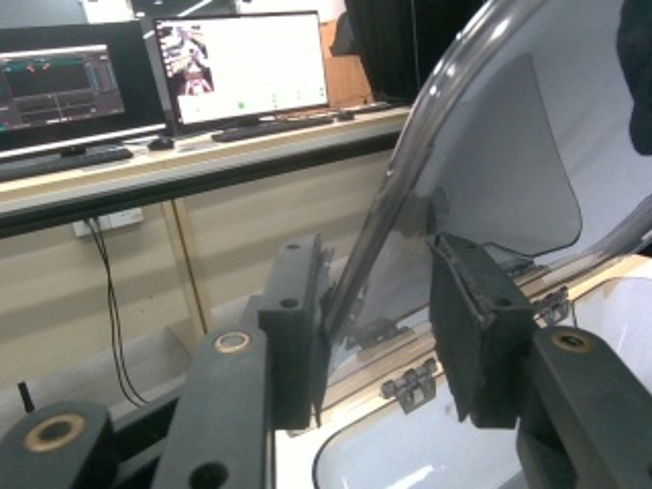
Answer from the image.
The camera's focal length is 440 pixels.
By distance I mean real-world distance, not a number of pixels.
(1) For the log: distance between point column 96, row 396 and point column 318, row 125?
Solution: 1.20 m
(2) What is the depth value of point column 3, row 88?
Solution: 1.29 m
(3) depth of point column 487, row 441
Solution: 0.21 m
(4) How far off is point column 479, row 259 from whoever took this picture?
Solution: 0.09 m
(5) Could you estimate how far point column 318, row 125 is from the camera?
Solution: 1.59 m
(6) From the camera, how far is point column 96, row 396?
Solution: 1.47 m
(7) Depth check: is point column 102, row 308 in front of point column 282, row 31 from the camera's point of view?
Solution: Yes
